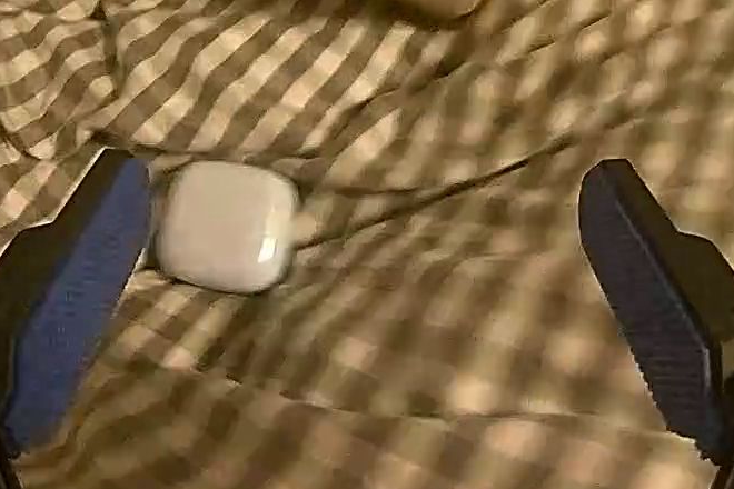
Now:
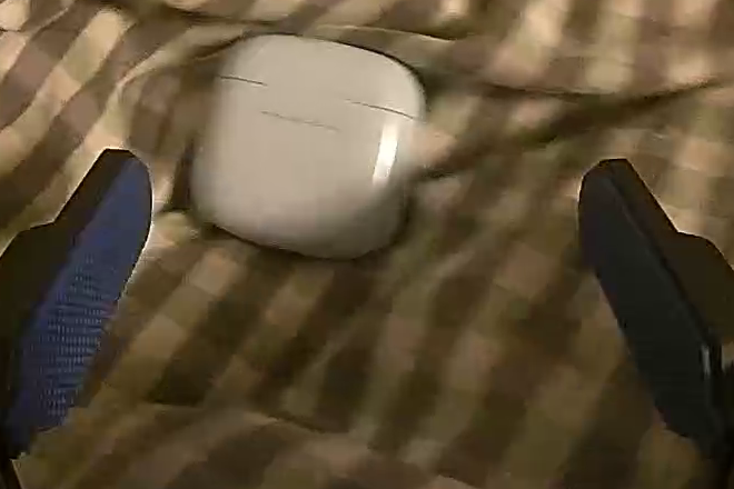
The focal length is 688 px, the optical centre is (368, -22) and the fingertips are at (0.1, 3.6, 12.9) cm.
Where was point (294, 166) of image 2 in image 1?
[217, 239]
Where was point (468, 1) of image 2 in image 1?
[325, 136]
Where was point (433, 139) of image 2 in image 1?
[305, 221]
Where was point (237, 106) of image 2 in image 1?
[182, 205]
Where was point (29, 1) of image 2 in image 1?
[56, 142]
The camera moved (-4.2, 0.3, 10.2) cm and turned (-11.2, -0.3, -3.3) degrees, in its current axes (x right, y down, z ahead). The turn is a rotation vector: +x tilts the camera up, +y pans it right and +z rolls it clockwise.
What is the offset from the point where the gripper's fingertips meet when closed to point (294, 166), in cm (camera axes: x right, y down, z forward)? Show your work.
Same point in image 1: (217, 239)
Lens distortion: too large to triangulate
Estimated depth ≈ 14.3 cm
Right of the camera = (x − centre x) × depth ÷ focal length = (294 − 368) × 14.3 ÷ 688 = -1.5 cm
Down from the camera = (y − centre y) × depth ÷ focal length = (166 − (-22)) × 14.3 ÷ 688 = 3.9 cm
Offset = (right, down, depth) − fingertips = (-1.5, 3.9, 14.3) − (0.1, 3.6, 12.9) = (-1.6, 0.3, 1.4) cm
Between the fingers? maybe
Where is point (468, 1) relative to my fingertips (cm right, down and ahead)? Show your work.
Same point in image 1: (325, 136)
Lens distortion: small
Without the rotation = (325, 136) rotated by (11.2, 0.3, 3.3) degrees = (325, -4)
Disparity in x = 325 − 468 = -143 px
Pixels from centre = 325 − 368 = -43 px
Depth = (focal length × move right − pixels from centre × move ahead) ÷ disparity = (688 × (-4.2) − (-43) × 10.2) ÷ (-143) = (-2889.6 − (-438.6)) ÷ (-143) = -2451 ÷ (-143) = 17.1 cm
Right of the camera = (x − centre x) × depth ÷ focal length = (468 − 368) × 17.1 ÷ 688 = 2.5 cm
Down from the camera = (y − centre y) × depth ÷ focal length = (1 − (-22)) × 17.1 ÷ 688 = 0.6 cm
Offset = (right, down, depth) − fingertips = (2.5, 0.6, 17.1) − (0.1, 3.6, 12.9) = (2.4, -3.0, 4.2) cm
Between the fingers? no
